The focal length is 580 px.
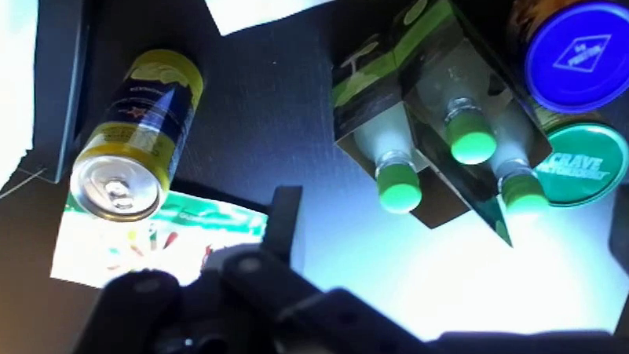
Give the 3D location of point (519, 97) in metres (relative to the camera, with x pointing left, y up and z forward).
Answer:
(-0.134, 0.052, 0.366)

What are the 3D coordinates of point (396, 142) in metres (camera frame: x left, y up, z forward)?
(-0.052, 0.022, 0.361)

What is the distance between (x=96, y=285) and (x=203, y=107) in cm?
23.2

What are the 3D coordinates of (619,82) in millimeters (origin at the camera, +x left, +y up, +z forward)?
(-221, 69, 401)

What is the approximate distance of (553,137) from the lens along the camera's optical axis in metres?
0.434

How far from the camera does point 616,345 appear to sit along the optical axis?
93 mm

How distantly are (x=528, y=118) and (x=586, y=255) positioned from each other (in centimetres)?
30.9

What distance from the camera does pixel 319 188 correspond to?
0.549 m

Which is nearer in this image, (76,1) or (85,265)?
(76,1)

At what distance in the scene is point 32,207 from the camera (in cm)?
56.4

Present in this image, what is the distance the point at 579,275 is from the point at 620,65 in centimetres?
30.8

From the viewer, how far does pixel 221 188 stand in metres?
0.549

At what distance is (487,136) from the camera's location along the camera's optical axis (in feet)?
1.015

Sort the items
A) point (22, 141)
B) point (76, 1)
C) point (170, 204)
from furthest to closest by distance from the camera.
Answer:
point (170, 204)
point (22, 141)
point (76, 1)

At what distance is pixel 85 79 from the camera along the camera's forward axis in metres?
0.478

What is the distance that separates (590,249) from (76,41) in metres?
0.526

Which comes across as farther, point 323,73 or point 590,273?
point 590,273

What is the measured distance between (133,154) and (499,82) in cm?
22.7

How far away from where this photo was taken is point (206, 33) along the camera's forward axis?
1.480 ft

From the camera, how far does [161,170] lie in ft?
1.195

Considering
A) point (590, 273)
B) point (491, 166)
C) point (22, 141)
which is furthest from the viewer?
point (590, 273)

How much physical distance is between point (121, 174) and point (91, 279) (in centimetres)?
27.4
